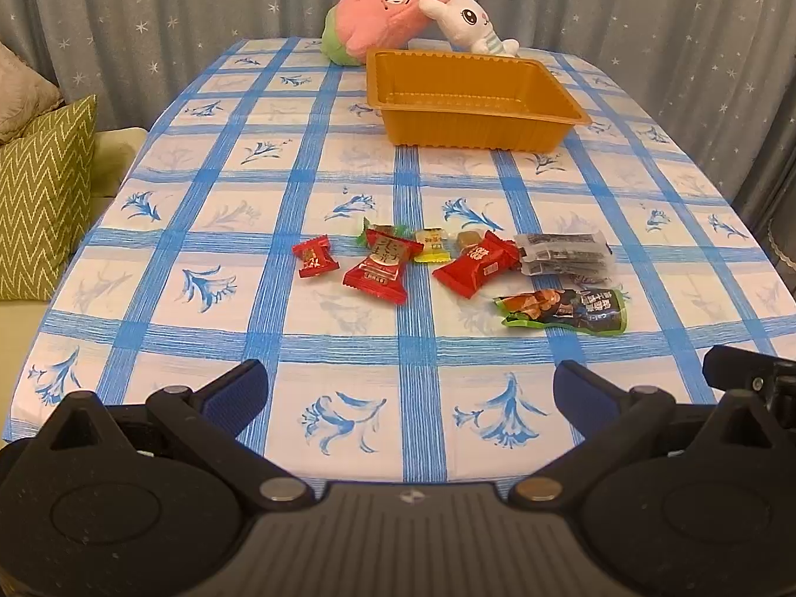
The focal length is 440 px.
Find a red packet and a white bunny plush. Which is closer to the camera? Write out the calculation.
Red packet: pixel (496, 255), depth: about 35.2 cm
White bunny plush: pixel (463, 19), depth: about 62.4 cm
Depths: 35.2 < 62.4
Answer: red packet
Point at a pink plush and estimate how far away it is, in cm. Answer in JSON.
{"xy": [365, 19], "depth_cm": 62.9}
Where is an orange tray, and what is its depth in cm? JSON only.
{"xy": [502, 99], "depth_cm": 63.2}
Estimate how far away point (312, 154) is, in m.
0.497
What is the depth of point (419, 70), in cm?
60.2
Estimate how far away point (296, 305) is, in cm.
33.7
